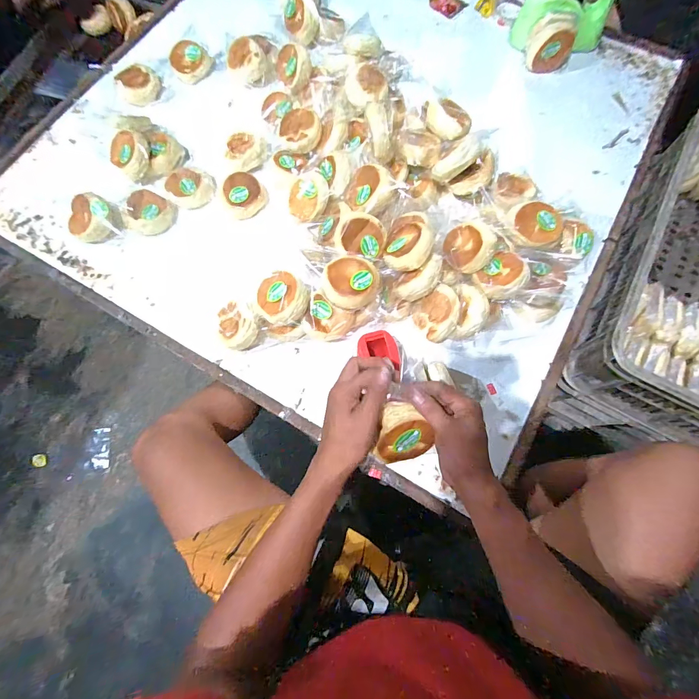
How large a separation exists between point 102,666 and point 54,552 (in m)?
0.288

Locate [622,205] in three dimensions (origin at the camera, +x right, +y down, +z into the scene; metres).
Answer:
(0.569, -0.300, 0.742)

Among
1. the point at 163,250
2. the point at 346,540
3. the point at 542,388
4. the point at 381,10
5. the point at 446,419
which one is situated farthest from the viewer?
the point at 381,10

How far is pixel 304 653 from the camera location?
35.7 centimetres

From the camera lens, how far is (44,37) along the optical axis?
1.046 meters

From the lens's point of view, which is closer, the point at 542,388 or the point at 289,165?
the point at 542,388

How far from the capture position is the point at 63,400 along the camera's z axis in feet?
3.051

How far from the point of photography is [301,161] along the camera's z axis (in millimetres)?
744

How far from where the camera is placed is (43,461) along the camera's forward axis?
88.5 cm

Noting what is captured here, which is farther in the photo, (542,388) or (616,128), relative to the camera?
(616,128)

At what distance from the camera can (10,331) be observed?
1.177m

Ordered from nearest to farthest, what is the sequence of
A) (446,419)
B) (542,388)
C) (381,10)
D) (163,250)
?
(446,419) < (542,388) < (163,250) < (381,10)

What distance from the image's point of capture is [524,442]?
614mm

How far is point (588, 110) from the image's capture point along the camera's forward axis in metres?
0.839

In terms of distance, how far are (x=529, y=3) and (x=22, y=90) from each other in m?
1.408

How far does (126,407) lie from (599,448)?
112.9 centimetres

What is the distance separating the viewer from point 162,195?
714mm

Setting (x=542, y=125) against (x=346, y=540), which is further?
(x=542, y=125)

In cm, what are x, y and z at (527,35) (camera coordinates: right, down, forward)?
(42.1, -74.3, 84.4)

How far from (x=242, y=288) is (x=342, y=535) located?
1.617 ft

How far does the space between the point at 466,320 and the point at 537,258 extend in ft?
0.572

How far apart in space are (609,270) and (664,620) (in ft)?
1.853

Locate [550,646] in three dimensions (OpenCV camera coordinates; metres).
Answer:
(0.190, 0.280, 0.336)
